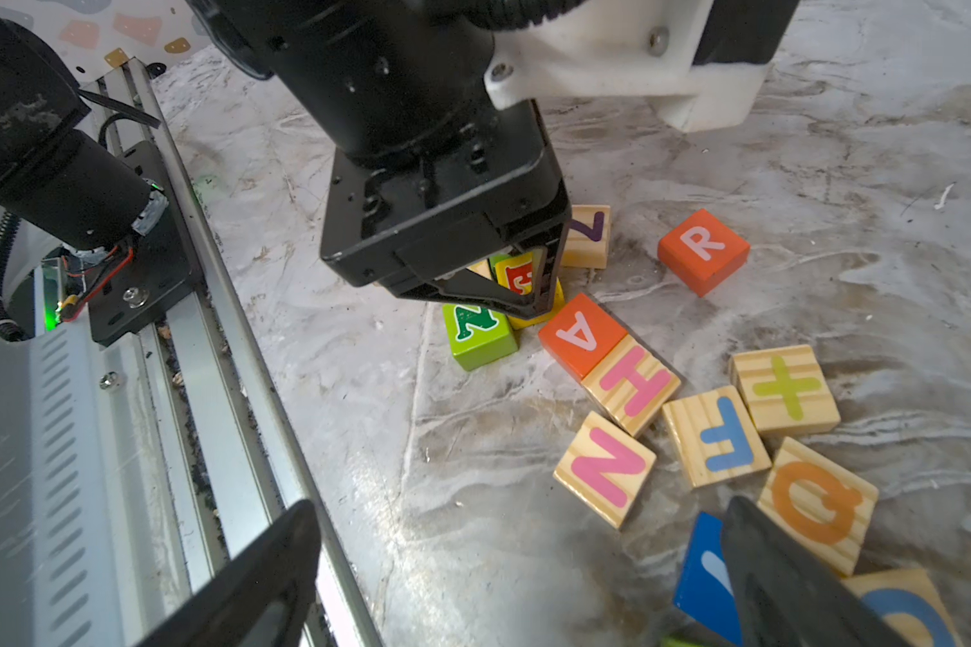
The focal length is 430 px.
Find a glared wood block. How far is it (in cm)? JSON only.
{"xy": [721, 449], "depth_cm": 16.1}
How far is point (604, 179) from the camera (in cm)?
26.0
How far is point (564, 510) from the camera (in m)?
0.175
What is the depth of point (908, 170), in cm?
21.9
